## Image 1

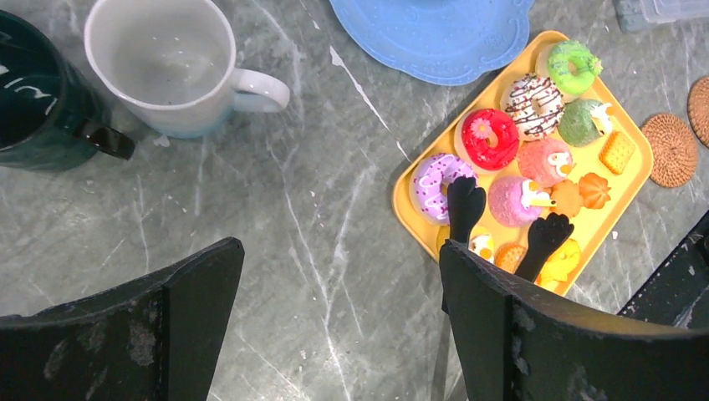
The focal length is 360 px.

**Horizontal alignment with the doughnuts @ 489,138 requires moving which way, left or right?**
right

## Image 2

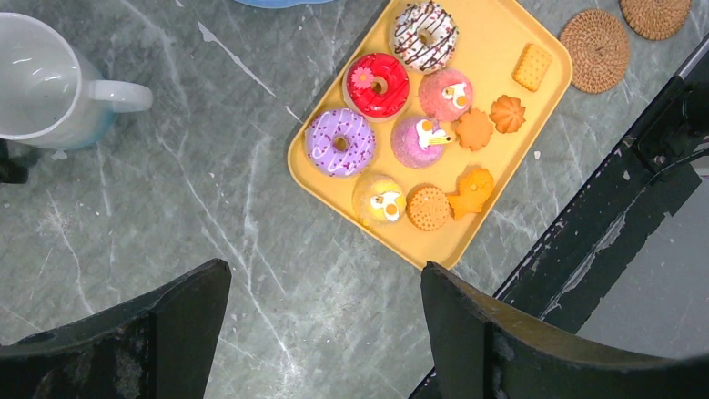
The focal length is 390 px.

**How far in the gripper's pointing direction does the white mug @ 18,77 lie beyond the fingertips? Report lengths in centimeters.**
21.7cm

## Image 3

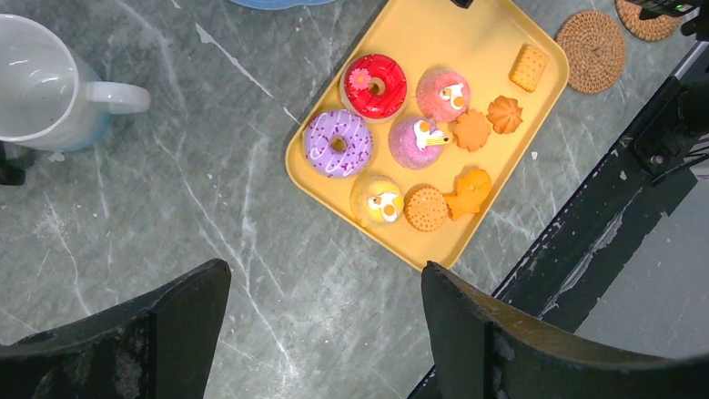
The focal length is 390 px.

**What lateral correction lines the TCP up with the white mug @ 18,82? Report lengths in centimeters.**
27.0cm to the left

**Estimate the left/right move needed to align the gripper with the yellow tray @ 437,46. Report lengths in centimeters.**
11.0cm to the right

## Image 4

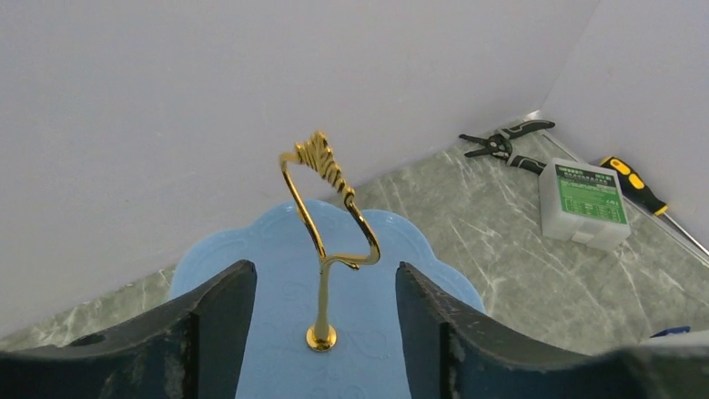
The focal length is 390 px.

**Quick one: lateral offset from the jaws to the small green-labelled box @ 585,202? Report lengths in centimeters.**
29.9cm to the right

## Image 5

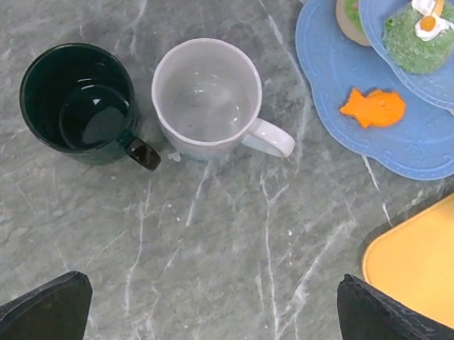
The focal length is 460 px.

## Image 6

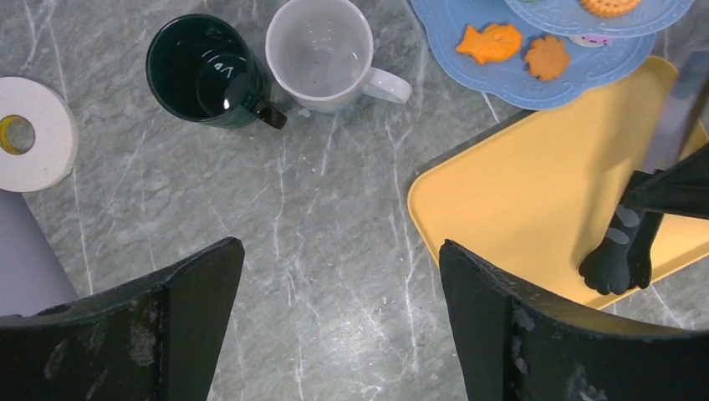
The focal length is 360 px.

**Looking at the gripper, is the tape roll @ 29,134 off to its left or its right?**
left

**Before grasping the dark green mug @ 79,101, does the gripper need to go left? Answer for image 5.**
yes

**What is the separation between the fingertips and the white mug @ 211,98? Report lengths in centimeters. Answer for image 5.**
33.1cm

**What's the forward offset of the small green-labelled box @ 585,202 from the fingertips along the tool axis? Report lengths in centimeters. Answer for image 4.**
23.6cm

